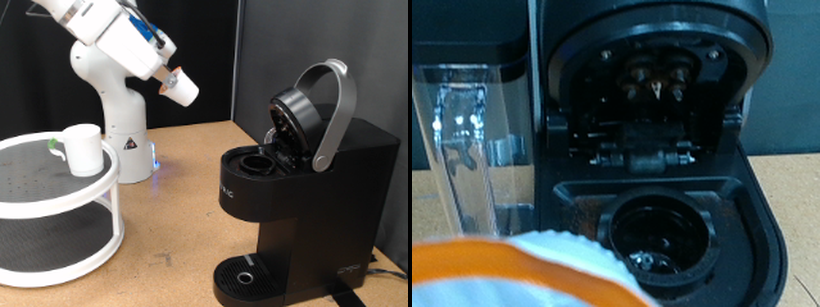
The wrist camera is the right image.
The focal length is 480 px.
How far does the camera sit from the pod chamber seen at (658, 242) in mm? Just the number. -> 260
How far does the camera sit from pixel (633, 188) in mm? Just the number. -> 255
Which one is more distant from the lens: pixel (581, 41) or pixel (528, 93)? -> pixel (528, 93)
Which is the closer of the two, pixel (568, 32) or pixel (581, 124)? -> pixel (568, 32)
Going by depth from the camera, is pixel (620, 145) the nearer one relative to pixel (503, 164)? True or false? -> True
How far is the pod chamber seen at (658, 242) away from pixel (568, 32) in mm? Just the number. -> 123
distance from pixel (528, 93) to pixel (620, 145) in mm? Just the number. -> 104
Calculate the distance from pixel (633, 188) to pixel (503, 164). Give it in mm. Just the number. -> 111
